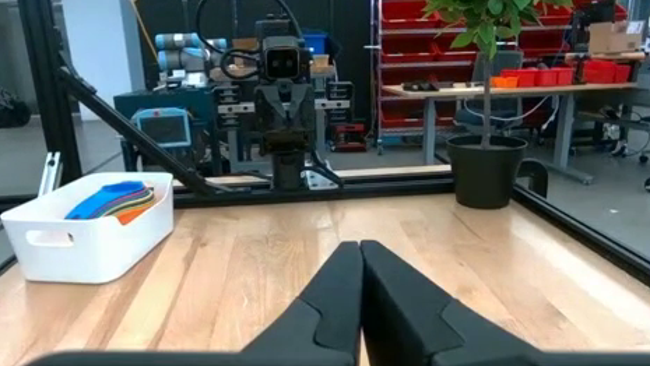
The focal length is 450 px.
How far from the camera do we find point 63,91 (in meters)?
0.676

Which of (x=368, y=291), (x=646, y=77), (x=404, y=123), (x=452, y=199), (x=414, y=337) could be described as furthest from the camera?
(x=404, y=123)

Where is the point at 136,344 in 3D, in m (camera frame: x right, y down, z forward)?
(-0.168, 0.144, 0.397)

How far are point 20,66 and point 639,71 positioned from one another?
225.08 inches

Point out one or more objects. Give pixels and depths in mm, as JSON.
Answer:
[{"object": "basket", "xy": [73, 238], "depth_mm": 483}]

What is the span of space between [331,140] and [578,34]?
2387 mm

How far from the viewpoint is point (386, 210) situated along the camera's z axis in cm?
70.3

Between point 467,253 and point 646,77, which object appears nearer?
point 467,253

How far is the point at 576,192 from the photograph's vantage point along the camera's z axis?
3.151 m

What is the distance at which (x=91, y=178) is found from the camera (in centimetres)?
63.3

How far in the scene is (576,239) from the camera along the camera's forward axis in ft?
1.887

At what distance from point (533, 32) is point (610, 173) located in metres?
1.599

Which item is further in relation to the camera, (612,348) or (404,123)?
(404,123)

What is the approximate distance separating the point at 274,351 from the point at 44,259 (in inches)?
21.48

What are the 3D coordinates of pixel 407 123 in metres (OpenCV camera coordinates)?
(0.798, -0.578, 4.434)

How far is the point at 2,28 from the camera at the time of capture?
4.640 meters

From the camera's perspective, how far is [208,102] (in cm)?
262.5

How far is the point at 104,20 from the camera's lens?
16.765 ft
